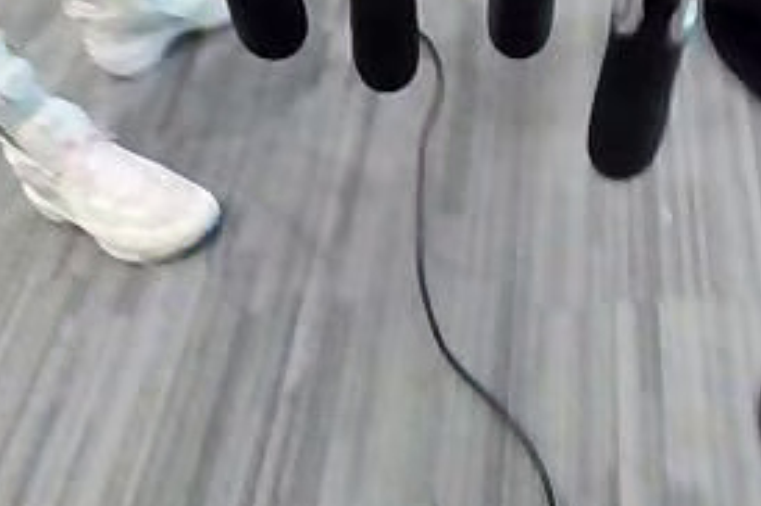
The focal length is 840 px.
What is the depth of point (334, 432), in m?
0.712
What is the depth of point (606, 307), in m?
0.708
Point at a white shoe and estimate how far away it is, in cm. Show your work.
Pixel: (143, 212)
Edges: (18, 134), (193, 247)
Size in pixels = sqrt((193 - 18)**2 + (247 - 134)**2) = 208 px
Real size ~ 21.9 cm
Distance from the camera = focal length * real size / size in pixels = 840 * 21.9 / 208 = 88.4 cm
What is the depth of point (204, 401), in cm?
76.6
